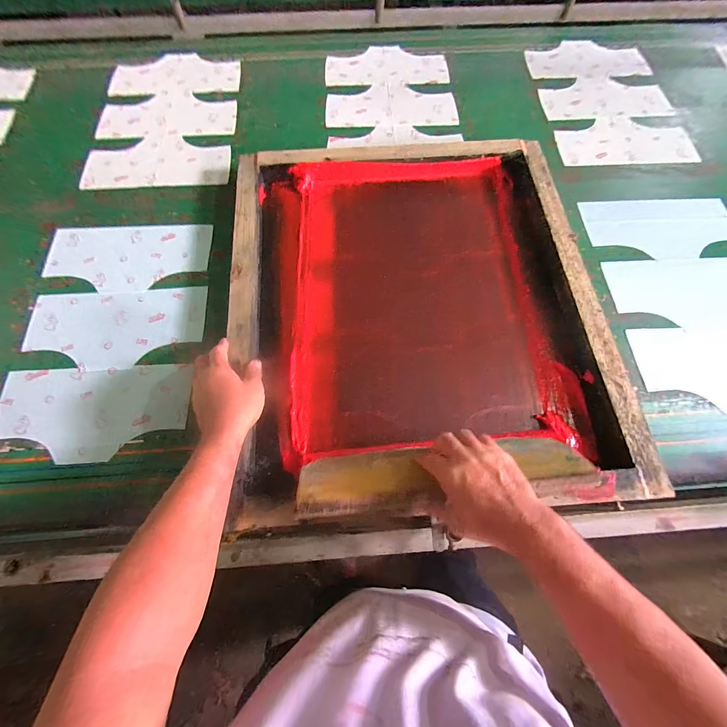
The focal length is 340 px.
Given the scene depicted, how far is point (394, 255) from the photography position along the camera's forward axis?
0.678 meters

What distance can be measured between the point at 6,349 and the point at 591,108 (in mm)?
1402

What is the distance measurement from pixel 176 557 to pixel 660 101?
4.436 ft

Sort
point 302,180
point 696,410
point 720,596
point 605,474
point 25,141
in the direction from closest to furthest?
point 605,474 < point 696,410 < point 302,180 < point 25,141 < point 720,596

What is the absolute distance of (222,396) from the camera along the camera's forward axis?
0.461 m

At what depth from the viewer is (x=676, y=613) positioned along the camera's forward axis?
1240 millimetres

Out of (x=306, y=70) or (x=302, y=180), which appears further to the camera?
(x=306, y=70)

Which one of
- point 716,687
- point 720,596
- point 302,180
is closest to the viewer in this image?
point 716,687

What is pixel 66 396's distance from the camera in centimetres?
56.8

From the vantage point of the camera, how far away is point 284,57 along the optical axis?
0.933 m

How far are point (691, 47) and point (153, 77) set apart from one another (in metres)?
1.558

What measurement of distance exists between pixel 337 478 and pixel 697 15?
166.5 cm

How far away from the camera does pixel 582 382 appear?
55.9 cm

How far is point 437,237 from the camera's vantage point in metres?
0.694

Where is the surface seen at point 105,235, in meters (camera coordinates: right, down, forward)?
(-0.534, -0.264, 0.698)

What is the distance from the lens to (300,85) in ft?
2.850

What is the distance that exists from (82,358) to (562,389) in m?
0.825

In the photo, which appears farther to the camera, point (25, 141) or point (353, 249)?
point (25, 141)

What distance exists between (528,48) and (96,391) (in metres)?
1.345

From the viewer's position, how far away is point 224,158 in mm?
764

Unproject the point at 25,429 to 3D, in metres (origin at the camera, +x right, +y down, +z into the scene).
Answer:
(-0.554, 0.109, 0.553)

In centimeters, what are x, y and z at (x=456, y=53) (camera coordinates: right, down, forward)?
(24.8, -82.9, 90.4)

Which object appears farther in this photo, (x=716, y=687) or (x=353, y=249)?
(x=353, y=249)
